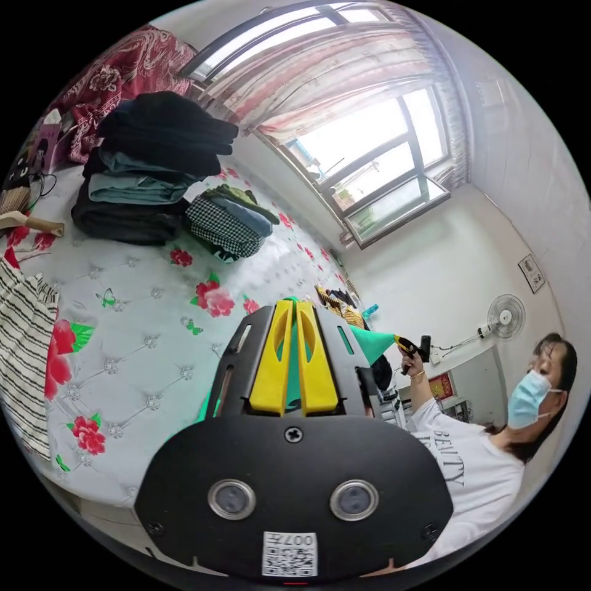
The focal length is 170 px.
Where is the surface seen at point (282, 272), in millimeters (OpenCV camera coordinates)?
(-89, -164, 1010)

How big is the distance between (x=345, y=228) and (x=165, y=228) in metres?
2.195

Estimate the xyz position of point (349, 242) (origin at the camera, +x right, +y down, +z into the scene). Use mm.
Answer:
(698, -771, 2199)

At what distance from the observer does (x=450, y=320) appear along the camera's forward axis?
150.7 centimetres

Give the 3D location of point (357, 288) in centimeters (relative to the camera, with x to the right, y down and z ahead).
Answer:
(84.9, -16.7, 236.6)

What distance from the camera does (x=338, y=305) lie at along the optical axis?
48.88 inches

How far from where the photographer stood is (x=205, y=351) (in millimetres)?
433

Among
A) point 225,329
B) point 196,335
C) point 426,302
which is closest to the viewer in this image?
point 196,335

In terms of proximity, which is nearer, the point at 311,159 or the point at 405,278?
the point at 311,159

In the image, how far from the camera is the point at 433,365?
1546 mm

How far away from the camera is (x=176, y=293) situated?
0.435 meters

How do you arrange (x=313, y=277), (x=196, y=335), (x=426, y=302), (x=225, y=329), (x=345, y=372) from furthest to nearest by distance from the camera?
(x=426, y=302), (x=313, y=277), (x=225, y=329), (x=196, y=335), (x=345, y=372)

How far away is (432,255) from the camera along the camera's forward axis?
1747 mm

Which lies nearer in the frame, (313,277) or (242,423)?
(242,423)

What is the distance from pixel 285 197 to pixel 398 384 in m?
2.497

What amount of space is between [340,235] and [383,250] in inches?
25.03

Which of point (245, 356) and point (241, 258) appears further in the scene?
point (241, 258)

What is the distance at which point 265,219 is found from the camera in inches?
20.60

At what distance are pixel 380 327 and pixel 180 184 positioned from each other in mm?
2283

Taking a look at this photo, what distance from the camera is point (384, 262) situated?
7.099ft

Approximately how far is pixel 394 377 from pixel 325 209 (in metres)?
2.160

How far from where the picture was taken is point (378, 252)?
2244 mm

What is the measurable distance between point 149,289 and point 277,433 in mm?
514
